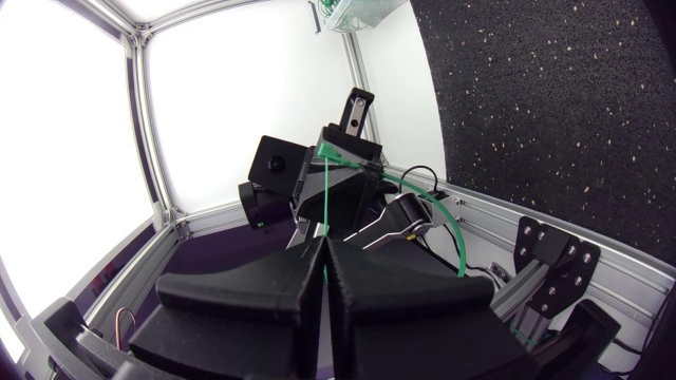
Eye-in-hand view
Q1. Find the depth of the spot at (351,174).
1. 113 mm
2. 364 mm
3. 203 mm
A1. 1.

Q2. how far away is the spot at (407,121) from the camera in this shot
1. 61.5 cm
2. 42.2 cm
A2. 1.

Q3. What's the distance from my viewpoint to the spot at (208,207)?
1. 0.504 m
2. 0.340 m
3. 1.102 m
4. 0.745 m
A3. 4.

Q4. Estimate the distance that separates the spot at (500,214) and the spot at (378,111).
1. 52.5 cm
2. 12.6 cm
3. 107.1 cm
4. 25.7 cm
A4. 1.

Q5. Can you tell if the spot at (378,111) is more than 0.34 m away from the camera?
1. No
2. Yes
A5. 2.

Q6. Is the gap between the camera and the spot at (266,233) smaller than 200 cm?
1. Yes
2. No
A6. 2.

